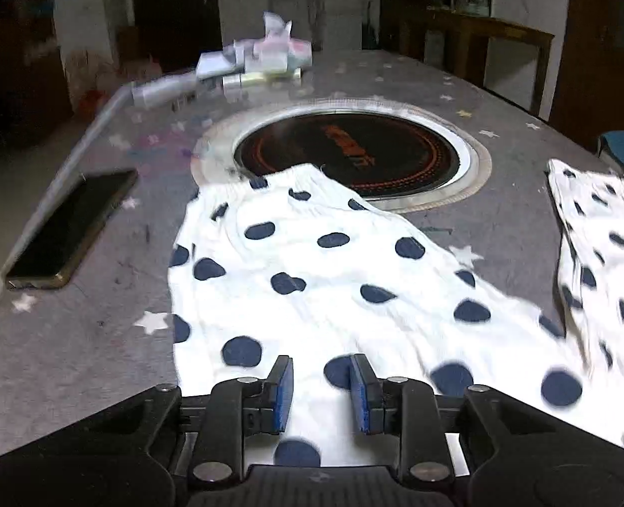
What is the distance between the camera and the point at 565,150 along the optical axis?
1.294 feet

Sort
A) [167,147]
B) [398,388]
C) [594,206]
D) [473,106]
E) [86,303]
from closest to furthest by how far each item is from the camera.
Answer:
[398,388], [86,303], [594,206], [167,147], [473,106]

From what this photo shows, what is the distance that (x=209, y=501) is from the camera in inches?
2.02

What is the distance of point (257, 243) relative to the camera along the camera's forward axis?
0.240 metres

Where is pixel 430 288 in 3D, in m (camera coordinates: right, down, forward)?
(0.066, 0.019, 0.201)

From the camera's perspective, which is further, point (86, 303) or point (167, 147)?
point (167, 147)

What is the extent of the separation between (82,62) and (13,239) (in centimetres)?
255.5

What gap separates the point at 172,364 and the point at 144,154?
0.307m

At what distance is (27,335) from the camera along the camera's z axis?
192 millimetres

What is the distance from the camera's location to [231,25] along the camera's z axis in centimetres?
391.8

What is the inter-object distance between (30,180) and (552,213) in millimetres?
2904

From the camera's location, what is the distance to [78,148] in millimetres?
458

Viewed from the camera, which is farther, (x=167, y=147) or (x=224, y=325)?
(x=167, y=147)

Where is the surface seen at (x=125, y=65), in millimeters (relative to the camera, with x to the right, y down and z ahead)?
(-1922, -1960, 3149)

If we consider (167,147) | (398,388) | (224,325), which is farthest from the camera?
(167,147)

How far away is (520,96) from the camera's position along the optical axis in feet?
7.574

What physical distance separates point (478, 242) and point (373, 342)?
0.127 metres

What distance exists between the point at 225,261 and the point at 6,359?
0.168 meters

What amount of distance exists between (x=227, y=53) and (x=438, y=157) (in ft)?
1.805

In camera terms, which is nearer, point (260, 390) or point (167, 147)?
point (260, 390)

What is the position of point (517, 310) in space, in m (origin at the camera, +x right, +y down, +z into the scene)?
(0.112, 0.030, 0.179)

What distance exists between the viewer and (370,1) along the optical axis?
3.898 meters

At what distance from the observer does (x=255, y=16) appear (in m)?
3.906
